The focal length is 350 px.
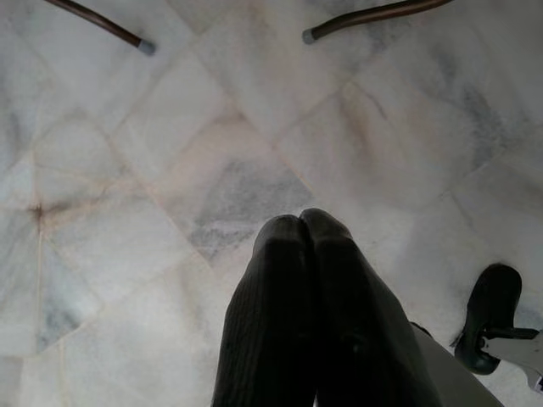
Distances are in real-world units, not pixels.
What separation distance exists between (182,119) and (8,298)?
532 mm

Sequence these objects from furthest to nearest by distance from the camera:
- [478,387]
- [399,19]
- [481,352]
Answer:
[399,19], [481,352], [478,387]

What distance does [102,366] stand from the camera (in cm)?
69.0

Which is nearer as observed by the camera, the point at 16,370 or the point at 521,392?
the point at 521,392

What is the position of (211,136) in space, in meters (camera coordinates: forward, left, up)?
(0.681, 0.124, 0.132)

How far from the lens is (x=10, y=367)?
716mm

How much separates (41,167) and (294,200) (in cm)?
55.2

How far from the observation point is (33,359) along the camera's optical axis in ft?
2.330

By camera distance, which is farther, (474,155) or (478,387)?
(474,155)

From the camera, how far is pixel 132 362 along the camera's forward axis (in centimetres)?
68.2

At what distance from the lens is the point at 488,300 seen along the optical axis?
1.890ft

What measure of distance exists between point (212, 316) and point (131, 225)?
0.245 metres

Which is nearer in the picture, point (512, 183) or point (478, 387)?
point (478, 387)

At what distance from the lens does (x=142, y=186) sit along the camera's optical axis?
69.8 cm

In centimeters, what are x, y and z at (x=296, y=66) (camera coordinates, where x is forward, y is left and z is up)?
(66.5, -4.3, 26.4)

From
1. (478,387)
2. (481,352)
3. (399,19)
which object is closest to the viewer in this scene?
(478,387)

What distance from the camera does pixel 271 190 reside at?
66.0 centimetres

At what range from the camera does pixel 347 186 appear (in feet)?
2.099

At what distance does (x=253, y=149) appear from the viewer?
66.8cm

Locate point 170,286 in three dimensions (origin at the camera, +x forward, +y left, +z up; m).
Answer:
(0.680, 0.206, -0.166)

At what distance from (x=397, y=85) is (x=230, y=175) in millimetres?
359

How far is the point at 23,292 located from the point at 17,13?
0.643m

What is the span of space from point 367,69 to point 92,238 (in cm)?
64.4
